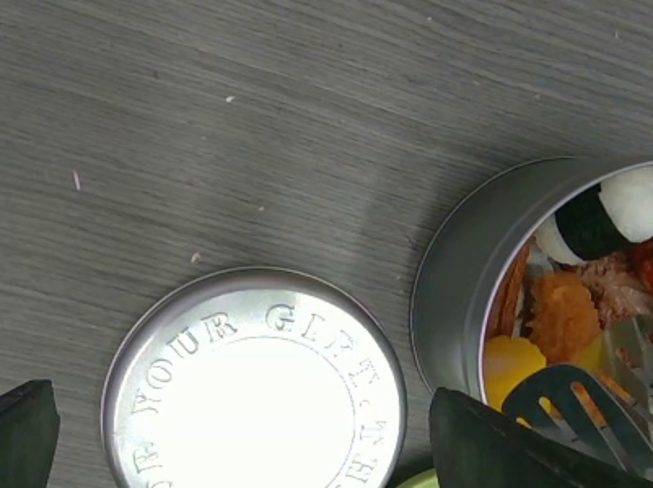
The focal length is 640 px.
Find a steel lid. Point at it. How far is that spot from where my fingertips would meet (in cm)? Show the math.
Where the fingertips would meet: pixel (241, 397), depth ≈ 14.9 cm
Steel lid: pixel (254, 413), depth ≈ 27.0 cm
Ahead = object depth − fingertip depth = 27.0 − 14.9 = 12.1 cm
Right of the fingertips ≈ 0.4 cm
Down from the fingertips ≈ 2.1 cm
Straight-line distance = √(ahead² + right² + down²) = √(12.1² + 0.4² + 2.1²) = 12.3 cm
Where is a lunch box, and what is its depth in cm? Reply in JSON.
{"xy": [463, 282], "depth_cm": 24.0}
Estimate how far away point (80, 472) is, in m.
0.28
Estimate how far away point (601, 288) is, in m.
0.28
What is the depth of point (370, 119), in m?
0.26
